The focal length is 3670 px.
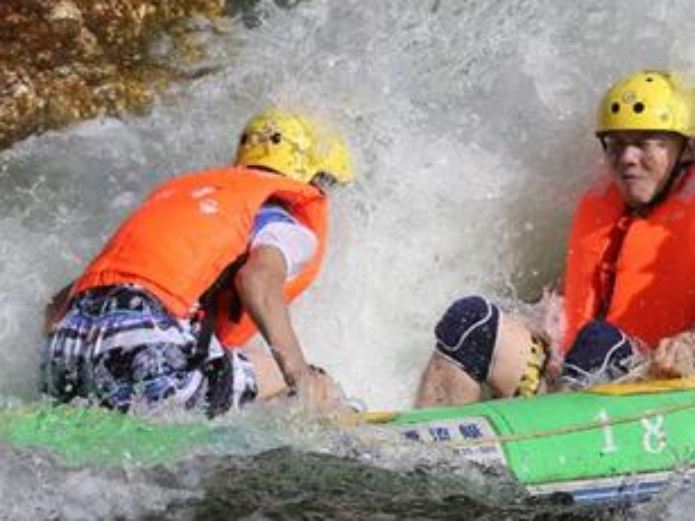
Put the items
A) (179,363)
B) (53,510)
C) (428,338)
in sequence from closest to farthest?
(53,510)
(179,363)
(428,338)

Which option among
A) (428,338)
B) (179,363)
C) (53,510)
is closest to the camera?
(53,510)

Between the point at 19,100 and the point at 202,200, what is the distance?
15.5 feet

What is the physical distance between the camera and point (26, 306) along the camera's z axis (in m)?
15.3

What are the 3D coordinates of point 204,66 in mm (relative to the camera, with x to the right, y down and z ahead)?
(-746, -1012, 19177)

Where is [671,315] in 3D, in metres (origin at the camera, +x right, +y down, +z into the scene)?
(1.25, 0.21, 14.18)

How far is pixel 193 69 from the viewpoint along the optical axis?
19.1 m

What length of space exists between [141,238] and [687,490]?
2844 millimetres

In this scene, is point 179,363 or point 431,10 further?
point 431,10

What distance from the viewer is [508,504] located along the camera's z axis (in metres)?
11.4

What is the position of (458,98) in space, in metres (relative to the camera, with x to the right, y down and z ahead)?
(0.51, -0.75, 16.86)

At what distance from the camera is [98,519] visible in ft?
34.2

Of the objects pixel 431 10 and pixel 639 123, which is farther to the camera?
pixel 431 10

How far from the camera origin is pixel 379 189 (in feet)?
54.6

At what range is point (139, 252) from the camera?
1306cm

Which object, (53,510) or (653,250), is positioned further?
(653,250)

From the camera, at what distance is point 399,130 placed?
55.0 ft

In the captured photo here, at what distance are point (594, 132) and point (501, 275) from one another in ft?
2.71

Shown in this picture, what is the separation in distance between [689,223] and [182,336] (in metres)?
2.31

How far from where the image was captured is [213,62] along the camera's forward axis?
19.3 m

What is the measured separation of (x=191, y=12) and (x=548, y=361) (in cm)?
642

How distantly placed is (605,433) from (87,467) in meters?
1.96

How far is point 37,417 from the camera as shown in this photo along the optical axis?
11.9 metres
